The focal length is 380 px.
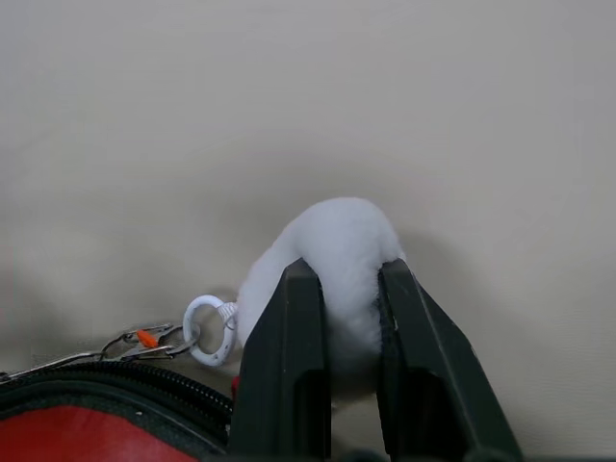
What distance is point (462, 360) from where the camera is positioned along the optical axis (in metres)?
0.061

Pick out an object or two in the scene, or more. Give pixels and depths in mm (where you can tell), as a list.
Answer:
- white fluffy pom-pom [331, 241]: 78 mm
- small ring [208, 329]

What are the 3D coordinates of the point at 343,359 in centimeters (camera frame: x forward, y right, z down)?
(7.0, 0.7, 2.4)

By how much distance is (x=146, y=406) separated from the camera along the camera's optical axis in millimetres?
107

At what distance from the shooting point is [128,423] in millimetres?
107

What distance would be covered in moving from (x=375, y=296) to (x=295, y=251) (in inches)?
0.96

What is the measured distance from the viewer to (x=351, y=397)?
74 millimetres

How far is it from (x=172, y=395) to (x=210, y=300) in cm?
3.3

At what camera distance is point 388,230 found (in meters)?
0.086

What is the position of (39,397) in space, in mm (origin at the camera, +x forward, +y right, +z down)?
(117, -82, 52)

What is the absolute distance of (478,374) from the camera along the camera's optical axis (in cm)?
6.0

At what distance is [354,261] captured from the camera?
2.94 inches

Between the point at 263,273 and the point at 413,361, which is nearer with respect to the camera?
the point at 413,361

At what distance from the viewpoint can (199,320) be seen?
13.6 cm

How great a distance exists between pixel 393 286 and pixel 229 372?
3.17 inches

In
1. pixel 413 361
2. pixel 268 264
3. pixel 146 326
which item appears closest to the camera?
pixel 413 361

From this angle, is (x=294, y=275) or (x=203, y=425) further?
(x=203, y=425)

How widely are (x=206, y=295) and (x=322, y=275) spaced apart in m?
0.079
